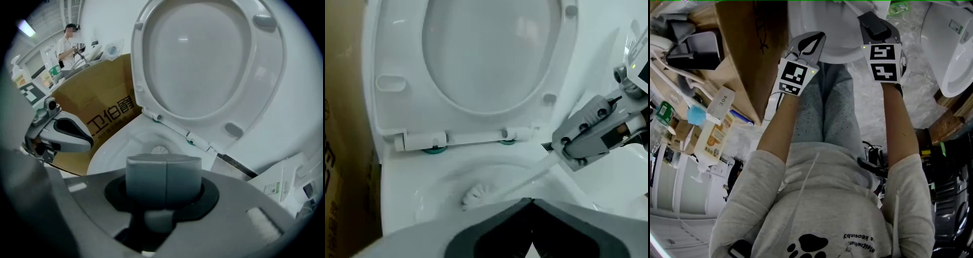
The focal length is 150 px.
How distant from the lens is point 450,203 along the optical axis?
327 millimetres

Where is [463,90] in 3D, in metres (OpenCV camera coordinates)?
(-0.040, -0.066, 0.263)

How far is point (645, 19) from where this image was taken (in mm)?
540

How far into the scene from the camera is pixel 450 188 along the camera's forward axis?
329mm

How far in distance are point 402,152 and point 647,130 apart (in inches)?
14.60

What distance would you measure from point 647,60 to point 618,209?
959 millimetres

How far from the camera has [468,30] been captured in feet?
0.709

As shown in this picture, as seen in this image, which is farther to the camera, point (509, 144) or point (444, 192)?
point (509, 144)

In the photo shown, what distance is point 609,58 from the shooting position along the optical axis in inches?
20.99

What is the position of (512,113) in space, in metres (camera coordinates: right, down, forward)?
(0.053, -0.033, 0.313)

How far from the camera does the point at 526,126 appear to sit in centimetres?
35.4

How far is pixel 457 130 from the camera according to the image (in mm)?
299

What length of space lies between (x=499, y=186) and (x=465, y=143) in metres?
0.149

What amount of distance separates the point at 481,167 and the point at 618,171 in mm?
699

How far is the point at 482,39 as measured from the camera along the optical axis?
231 millimetres

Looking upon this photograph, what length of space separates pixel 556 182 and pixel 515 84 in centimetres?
22.9

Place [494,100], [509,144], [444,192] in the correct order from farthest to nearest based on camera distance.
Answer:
1. [509,144]
2. [444,192]
3. [494,100]

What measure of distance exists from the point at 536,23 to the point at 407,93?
0.821 ft

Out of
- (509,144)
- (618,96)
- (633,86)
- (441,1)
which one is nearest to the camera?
(633,86)

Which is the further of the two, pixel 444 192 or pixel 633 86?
pixel 444 192

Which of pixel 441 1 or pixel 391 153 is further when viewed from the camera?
pixel 391 153

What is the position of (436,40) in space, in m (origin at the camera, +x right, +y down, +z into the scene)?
(-0.077, -0.126, 0.207)

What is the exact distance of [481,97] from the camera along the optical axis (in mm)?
280
